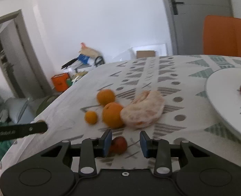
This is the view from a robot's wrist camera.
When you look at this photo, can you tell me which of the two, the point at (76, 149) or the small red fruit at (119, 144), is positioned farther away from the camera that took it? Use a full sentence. Out of the point at (76, 149) and the small red fruit at (119, 144), the one further from the camera is the small red fruit at (119, 144).
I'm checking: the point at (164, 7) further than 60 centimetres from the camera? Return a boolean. true
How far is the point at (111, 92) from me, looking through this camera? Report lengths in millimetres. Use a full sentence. In this image, the depth of the point at (111, 92) is roughly 257 millimetres.
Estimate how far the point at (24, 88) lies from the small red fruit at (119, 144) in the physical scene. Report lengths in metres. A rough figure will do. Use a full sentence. The distance from the small red fruit at (119, 144) to the point at (24, 88) is 3.08 metres.
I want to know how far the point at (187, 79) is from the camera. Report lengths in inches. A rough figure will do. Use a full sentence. The point at (187, 79) is at a depth of 10 inches.
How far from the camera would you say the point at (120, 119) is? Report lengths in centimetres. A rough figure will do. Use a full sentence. The point at (120, 119) is at a depth of 19 centimetres.
